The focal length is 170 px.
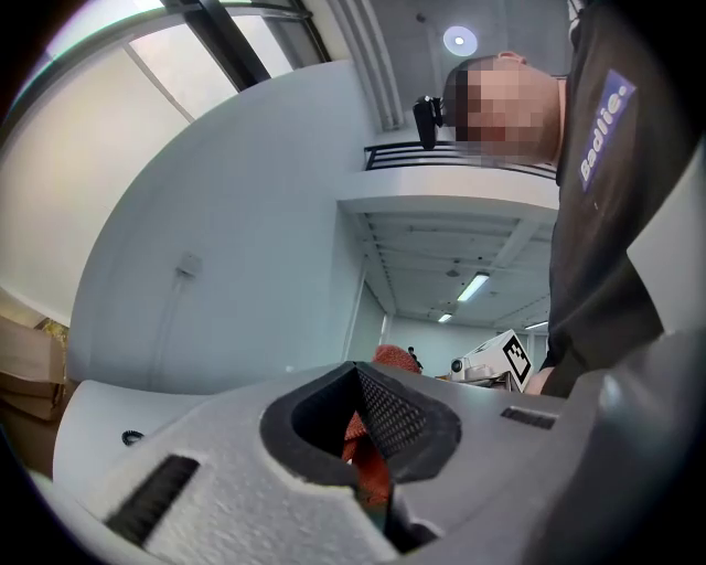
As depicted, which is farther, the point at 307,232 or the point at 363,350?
the point at 363,350

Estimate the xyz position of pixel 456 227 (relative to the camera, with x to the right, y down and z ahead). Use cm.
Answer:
(123.6, -64.2, 176.7)

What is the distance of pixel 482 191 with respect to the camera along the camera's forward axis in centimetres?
109.4

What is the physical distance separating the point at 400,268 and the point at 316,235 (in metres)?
2.037

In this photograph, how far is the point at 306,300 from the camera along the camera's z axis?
1272 mm

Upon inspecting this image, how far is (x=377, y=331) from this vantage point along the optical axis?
457.5cm

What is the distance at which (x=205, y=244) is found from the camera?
56.7 centimetres

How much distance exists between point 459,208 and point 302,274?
143.1cm

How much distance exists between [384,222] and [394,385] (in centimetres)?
220.1

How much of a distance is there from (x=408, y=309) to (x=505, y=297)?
2.582 m

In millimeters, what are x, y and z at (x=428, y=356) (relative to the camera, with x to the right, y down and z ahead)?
(2312, 2335, 4607)

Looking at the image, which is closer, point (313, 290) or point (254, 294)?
point (254, 294)

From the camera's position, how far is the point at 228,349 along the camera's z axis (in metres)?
0.689

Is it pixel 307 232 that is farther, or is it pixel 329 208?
pixel 329 208

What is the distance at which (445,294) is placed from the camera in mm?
3305

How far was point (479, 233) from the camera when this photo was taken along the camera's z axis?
169.6cm

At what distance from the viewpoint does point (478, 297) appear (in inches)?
118.31
